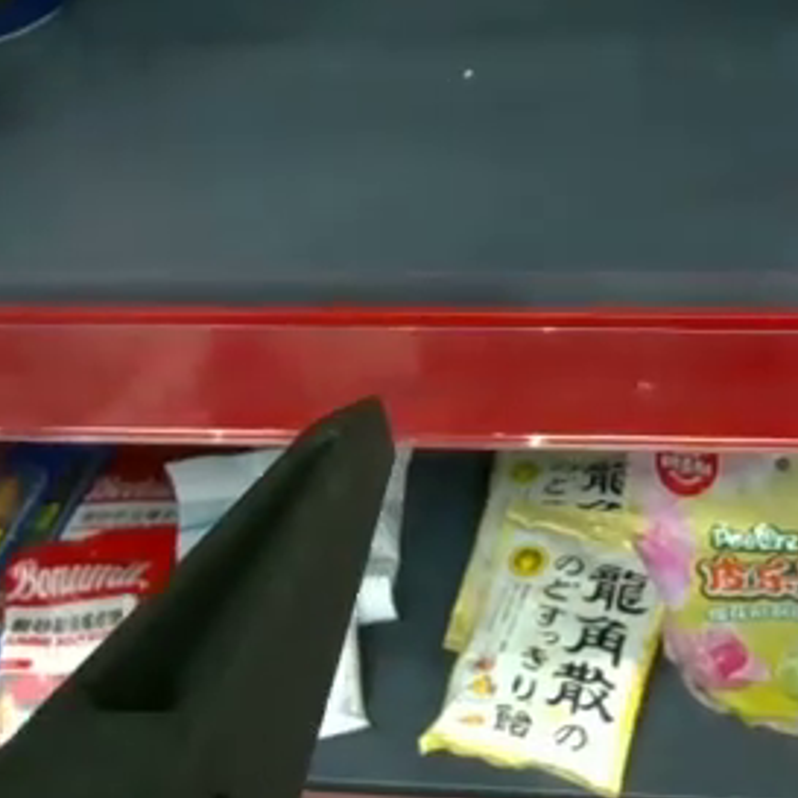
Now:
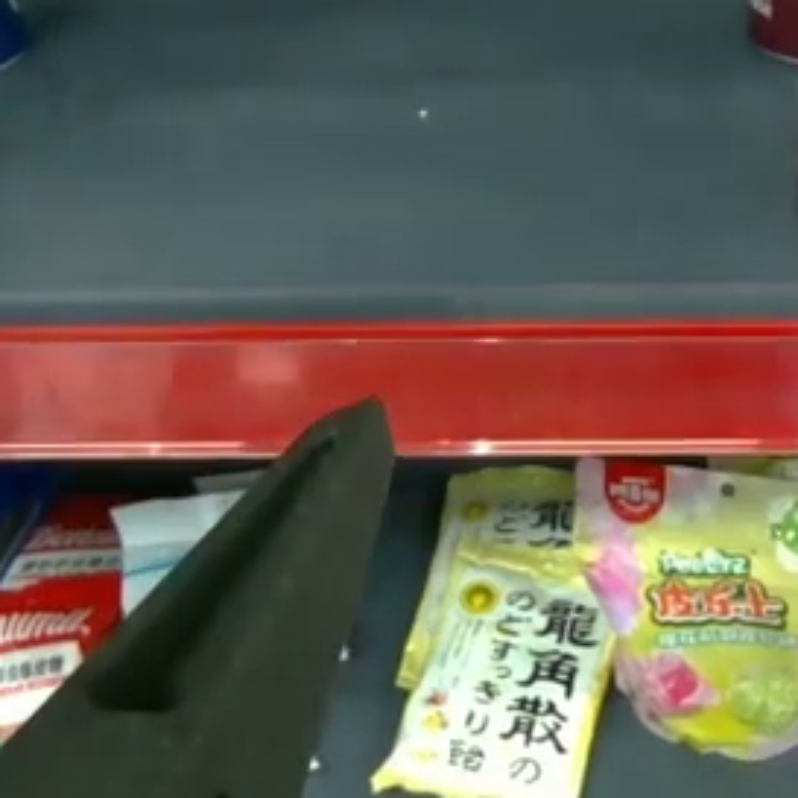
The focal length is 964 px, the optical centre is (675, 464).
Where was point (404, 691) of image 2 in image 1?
[452, 654]
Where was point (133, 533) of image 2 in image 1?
[187, 489]
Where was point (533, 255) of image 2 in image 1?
[581, 236]
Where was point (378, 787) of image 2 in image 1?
[425, 749]
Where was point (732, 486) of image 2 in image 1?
[787, 461]
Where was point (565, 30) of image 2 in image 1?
out of view
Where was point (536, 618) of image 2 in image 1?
[584, 583]
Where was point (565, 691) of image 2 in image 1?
[613, 658]
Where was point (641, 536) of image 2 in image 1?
[692, 509]
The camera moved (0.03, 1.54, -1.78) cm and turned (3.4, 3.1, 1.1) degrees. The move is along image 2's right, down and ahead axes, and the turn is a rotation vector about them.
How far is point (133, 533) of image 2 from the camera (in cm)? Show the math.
In image 1: (187, 489)
Lens distortion: small
Corrected for the turn = (187, 489) rotated by (-3.4, -3.1, -1.1) degrees = (119, 558)
Parallax in y = 558 - 533 = 25 px
Pixels from centre = 558 - 464 = 94 px
Depth = (focal length · move down - pixels from centre · move ahead) / parallax = (964 · 1.54 - 94 · (-1.78)) / 25 = (1484.56 - (-167.32)) / 25 = 1651.88 / 25 = 66.1 cm
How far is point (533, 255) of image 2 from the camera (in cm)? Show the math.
In image 1: (581, 236)
Lens distortion: small
Corrected for the turn = (581, 236) rotated by (-3.4, -3.1, -1.1) degrees = (526, 297)
Parallax in y = 297 - 255 = 42 px
Pixels from centre = 297 - 464 = -167 px
Depth = (focal length · move down - pixels from centre · move ahead) / parallax = (964 · 1.54 - (-167) · (-1.78)) / 42 = (1484.56 - 297.26) / 42 = 1187.3 / 42 = 28.3 cm
